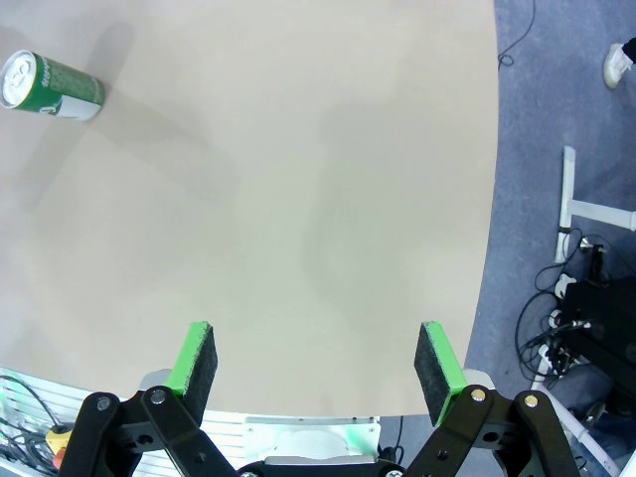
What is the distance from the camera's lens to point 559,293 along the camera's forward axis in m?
1.357

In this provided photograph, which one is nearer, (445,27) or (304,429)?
(445,27)

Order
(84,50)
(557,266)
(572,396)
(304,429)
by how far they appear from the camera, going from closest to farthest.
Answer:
(84,50)
(304,429)
(557,266)
(572,396)

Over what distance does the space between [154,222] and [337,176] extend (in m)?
0.204

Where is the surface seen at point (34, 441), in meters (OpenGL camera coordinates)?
(-0.659, -0.452, -0.558)

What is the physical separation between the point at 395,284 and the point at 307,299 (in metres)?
0.099

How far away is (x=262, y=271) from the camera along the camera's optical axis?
38.5cm

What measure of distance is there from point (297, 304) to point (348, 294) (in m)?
0.057

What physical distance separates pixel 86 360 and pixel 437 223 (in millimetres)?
475

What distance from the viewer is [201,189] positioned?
0.364m

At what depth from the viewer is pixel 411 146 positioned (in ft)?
1.199

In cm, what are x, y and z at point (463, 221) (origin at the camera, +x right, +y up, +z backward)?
(16.3, 2.9, -38.5)

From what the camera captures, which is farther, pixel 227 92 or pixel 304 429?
pixel 304 429

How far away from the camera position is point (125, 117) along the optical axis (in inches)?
13.46

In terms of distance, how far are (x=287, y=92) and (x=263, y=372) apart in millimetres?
315

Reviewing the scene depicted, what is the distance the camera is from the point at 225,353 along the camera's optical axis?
40.3cm

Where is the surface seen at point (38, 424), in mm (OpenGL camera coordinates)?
(-650, -413, -581)

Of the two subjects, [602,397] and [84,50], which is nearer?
[84,50]

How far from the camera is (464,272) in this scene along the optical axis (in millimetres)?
399

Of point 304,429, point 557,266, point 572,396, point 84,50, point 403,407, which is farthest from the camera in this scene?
point 572,396

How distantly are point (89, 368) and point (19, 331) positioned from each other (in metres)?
0.133

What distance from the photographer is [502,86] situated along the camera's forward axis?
48.34 inches

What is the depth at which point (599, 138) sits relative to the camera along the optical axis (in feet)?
4.192
